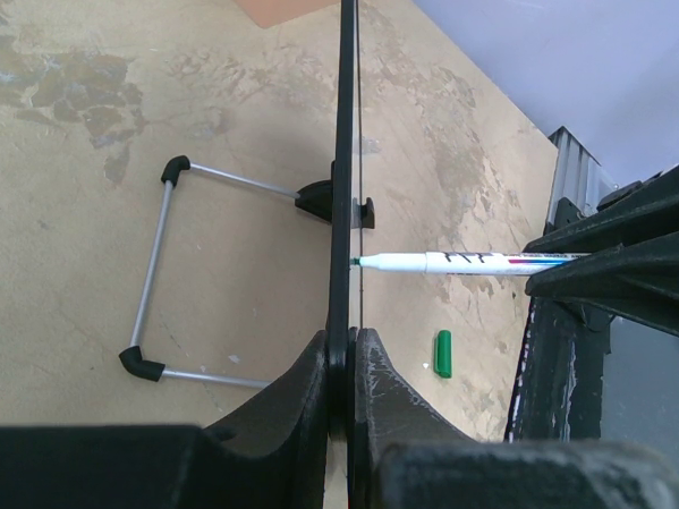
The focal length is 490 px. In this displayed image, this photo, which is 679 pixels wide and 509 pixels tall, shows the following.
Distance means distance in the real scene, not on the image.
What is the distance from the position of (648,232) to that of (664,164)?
2.336ft

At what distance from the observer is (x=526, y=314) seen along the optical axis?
1.675ft

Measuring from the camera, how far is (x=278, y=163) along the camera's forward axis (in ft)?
1.37

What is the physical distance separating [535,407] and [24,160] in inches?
17.60

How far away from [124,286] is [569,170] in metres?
0.68

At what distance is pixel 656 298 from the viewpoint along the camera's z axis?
0.20m

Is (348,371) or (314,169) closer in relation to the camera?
(348,371)

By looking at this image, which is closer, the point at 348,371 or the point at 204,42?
the point at 348,371

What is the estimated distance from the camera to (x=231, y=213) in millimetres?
371

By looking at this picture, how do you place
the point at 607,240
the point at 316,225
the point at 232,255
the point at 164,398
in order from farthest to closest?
1. the point at 316,225
2. the point at 232,255
3. the point at 164,398
4. the point at 607,240

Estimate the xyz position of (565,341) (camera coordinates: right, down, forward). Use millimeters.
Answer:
(246, 95, 512)

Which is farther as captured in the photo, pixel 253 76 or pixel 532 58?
pixel 532 58

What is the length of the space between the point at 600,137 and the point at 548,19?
0.21 m

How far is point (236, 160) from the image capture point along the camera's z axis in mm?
397

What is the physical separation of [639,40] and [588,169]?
20.3 cm

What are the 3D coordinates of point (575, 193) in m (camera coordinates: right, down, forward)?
(0.358, -0.093, 0.714)

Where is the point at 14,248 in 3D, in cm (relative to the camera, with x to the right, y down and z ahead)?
(-18.0, -0.3, 28.2)

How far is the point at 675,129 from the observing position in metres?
0.72

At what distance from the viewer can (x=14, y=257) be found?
0.918 ft

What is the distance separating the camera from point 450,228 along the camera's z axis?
1.674 ft

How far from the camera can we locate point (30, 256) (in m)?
0.28

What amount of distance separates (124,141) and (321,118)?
0.629ft

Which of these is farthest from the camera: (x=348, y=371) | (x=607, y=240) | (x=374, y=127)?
(x=374, y=127)
